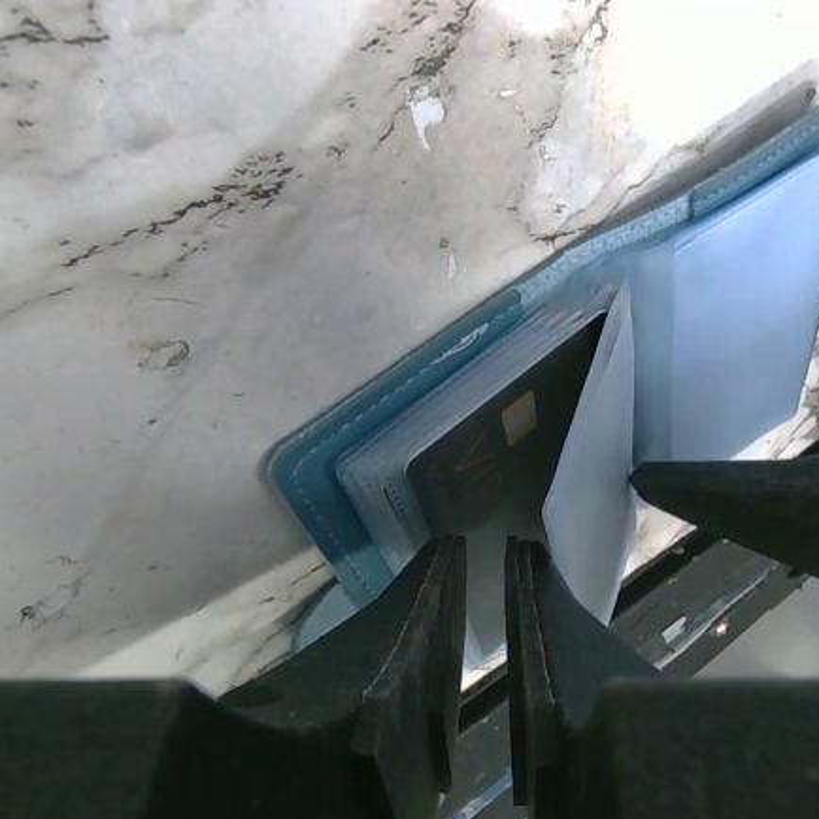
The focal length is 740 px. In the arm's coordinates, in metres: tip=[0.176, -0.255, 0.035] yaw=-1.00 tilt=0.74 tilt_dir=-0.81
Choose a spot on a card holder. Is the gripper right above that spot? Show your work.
Card holder: at (300, 463)
Where the gripper would land: (463, 535)
Gap right in the picture ~ -0.025 m
Gap up in the picture ~ 0.026 m
Picture right, in the arm's axes = (cos(yaw), sin(yaw)) = (cos(-1.00), sin(-1.00)) = (0.540, -0.841)
Picture up, in the arm's axes = (-sin(yaw), cos(yaw)) = (0.841, 0.540)
Move = gap right * picture right + gap up * picture up = -0.025 * (0.540, -0.841) + 0.026 * (0.841, 0.540) = (0.008, 0.035) m
Target = tip + move = (0.176, -0.255) + (0.008, 0.035) = (0.184, -0.220) m
Distance to move = sqrt(0.008**2 + 0.035**2) = 0.036 m
Lined up (within 0.02 m)? 0.036 >= 0.02, so no
